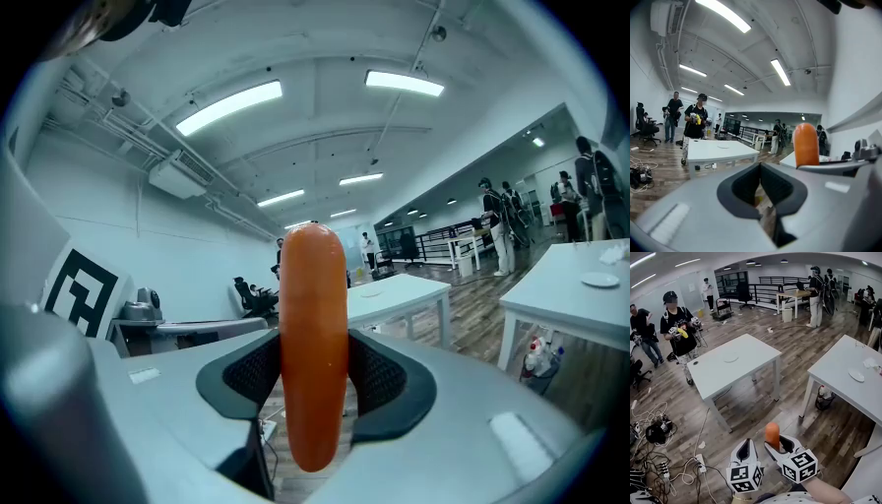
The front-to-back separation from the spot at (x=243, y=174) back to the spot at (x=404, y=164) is 0.5 metres.
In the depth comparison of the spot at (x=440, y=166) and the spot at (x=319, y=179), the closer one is the spot at (x=440, y=166).
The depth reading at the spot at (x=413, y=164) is 3.3 metres.
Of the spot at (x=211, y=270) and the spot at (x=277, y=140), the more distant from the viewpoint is the spot at (x=211, y=270).
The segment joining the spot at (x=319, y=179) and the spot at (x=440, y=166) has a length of 3.3 metres.
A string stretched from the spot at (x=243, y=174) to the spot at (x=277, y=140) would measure 1.3 metres.
